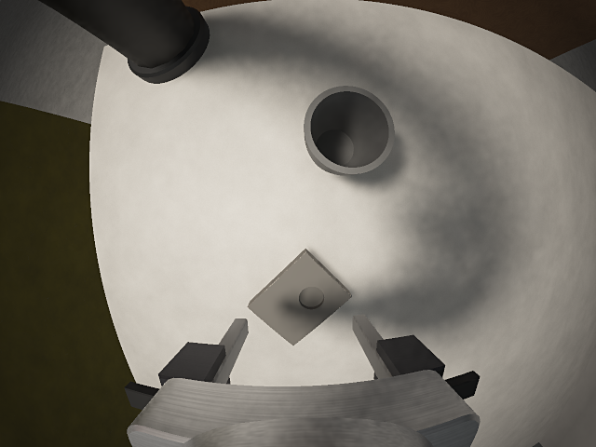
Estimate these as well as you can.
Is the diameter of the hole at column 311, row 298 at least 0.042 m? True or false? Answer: false
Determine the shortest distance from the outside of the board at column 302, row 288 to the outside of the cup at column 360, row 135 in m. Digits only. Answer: 0.066
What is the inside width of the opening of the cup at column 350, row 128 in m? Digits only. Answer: 0.046
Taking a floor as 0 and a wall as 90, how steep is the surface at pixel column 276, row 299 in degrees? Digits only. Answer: 0
